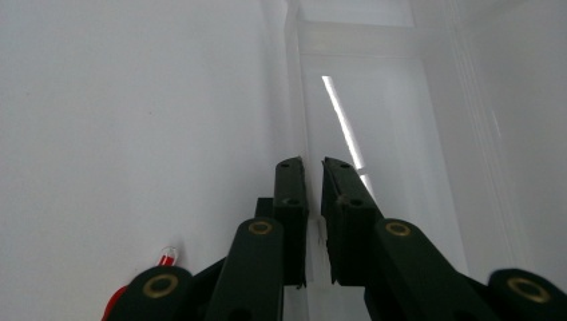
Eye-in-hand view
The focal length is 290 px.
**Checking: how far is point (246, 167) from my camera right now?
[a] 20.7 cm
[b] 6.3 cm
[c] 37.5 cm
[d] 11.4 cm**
d

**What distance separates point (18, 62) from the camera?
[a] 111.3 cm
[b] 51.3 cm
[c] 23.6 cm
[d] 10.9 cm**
d

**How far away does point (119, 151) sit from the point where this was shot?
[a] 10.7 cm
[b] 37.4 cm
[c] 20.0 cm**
a

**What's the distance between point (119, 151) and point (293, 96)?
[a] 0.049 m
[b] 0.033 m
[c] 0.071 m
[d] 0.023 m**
c

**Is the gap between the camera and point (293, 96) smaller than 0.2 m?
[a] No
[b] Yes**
b

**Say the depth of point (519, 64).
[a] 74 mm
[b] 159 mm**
b

